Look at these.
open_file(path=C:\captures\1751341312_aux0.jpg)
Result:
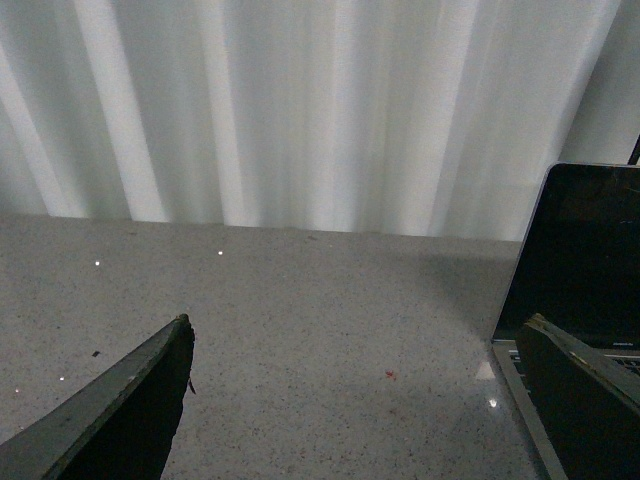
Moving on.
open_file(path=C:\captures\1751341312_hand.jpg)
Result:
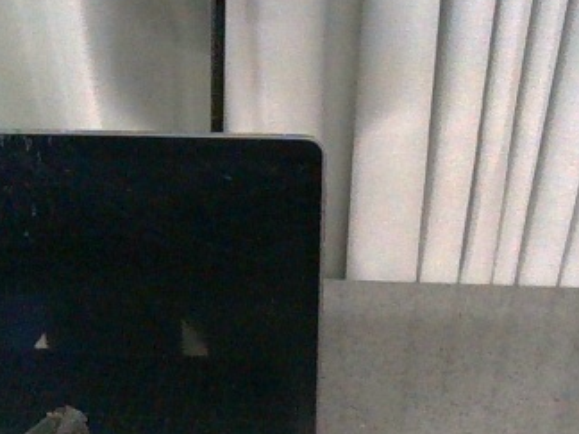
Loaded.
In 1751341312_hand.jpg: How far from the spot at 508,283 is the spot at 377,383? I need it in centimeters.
19.3 cm
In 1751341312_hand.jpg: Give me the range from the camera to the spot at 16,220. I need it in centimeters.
That's 35.3 cm.
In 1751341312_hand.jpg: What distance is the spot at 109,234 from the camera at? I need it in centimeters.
Around 35.4 cm.
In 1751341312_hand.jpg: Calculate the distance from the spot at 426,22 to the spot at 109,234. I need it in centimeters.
About 28.6 cm.
